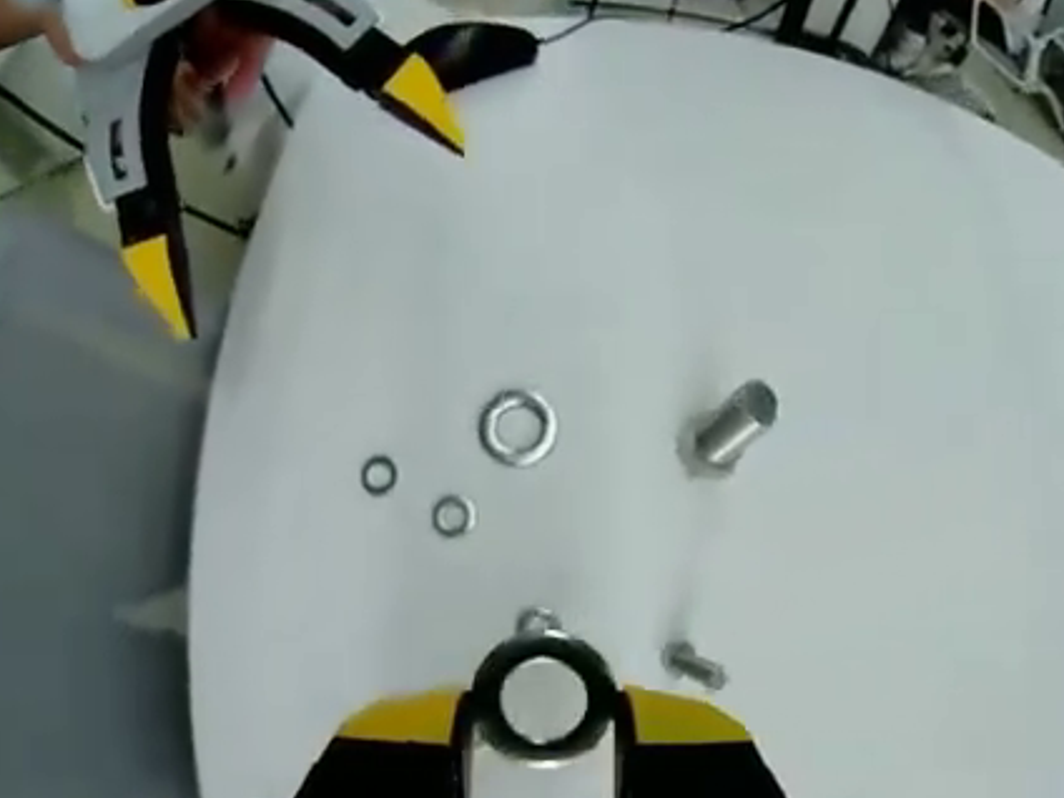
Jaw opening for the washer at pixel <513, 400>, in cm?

4 centimetres

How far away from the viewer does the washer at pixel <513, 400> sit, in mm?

251 millimetres

